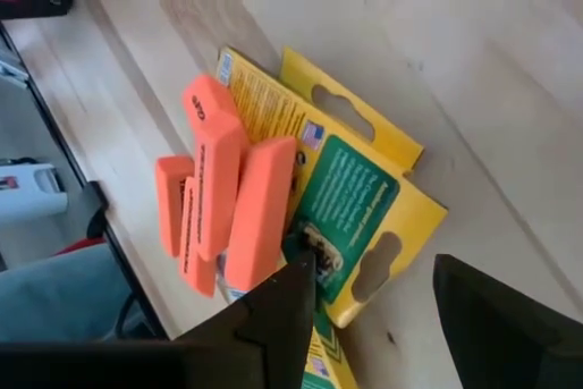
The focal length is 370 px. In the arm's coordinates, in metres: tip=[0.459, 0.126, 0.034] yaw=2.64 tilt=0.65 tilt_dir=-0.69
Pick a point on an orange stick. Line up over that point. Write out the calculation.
Orange stick: pixel (261, 210)
Spot straight below the gripper: (404, 250)
Gap right in the image ≈ -0.047 m
Gap up in the image ≈ 0.011 m
Image right, in the arm's axes = (cos(yaw), sin(yaw)) = (cos(2.64), sin(2.64)) = (-0.877, 0.481)
Image up, in the arm's axes = (-sin(yaw), cos(yaw)) = (-0.481, -0.877)
Move = gap right × image right + gap up × image up = -0.047 × (-0.877, 0.481) + 0.011 × (-0.481, -0.877) = (0.036, -0.032) m
New position = tip + move = (0.459, 0.126) + (0.036, -0.032) = (0.495, 0.094) m
Length of the move = √(0.036² + (-0.032)²) = 0.048 m
Lined up before the move (within 0.02 m)? 0.048 ≥ 0.02, so no
